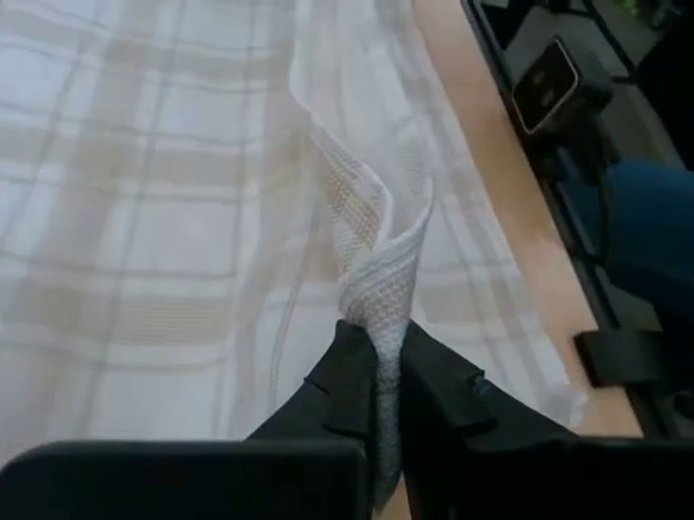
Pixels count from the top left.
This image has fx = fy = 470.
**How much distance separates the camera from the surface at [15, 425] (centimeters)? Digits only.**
14.0

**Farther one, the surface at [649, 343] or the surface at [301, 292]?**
surface at [649, 343]

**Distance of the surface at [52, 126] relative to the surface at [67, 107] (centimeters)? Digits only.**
1.4

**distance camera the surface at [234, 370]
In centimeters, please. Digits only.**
17.0

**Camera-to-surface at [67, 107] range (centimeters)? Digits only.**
21.5

